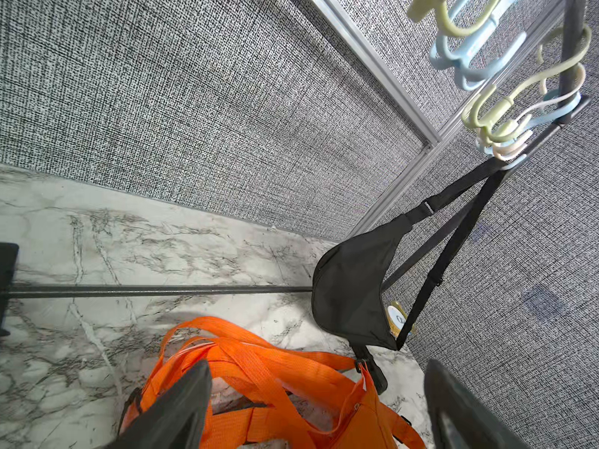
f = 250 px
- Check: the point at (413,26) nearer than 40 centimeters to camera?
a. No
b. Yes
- a.
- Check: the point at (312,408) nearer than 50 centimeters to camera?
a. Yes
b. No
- a.
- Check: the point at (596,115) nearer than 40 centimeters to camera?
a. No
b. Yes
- a.
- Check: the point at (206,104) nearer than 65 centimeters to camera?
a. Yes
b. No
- a.
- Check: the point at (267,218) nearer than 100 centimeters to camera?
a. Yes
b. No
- a.
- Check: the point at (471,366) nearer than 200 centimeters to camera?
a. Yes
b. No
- a.
